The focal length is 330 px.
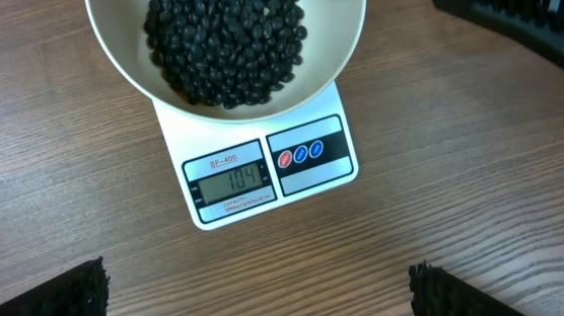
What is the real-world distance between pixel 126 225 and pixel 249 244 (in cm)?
10.8

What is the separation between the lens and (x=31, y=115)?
26.6 centimetres

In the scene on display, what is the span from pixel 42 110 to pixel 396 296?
0.362m

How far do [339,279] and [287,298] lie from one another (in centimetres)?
5.2

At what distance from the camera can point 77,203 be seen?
27.1 centimetres

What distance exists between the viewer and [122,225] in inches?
10.91

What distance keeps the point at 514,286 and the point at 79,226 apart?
424 millimetres

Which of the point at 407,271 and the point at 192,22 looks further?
the point at 407,271

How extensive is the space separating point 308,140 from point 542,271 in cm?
28.8

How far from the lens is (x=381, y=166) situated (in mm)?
320

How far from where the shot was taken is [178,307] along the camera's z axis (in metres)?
0.284

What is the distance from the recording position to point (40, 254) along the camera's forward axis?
0.869 feet

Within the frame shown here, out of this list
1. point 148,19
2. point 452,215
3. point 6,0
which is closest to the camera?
point 148,19

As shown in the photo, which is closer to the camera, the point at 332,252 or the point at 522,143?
the point at 332,252

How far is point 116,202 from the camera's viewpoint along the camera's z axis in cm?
27.7

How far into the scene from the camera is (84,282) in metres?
0.081

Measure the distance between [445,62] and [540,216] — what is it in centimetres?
18.9

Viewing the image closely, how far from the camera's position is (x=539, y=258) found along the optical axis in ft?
1.140

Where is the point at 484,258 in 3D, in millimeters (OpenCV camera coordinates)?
(204, 102, 337)

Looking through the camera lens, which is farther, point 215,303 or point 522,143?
point 522,143

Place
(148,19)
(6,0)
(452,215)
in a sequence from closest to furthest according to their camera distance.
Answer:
(148,19), (6,0), (452,215)

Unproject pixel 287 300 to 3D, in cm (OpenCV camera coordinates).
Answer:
(0.5, 13.2, 30.1)

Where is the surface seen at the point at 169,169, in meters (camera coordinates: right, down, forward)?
(-0.099, 0.010, 0.285)
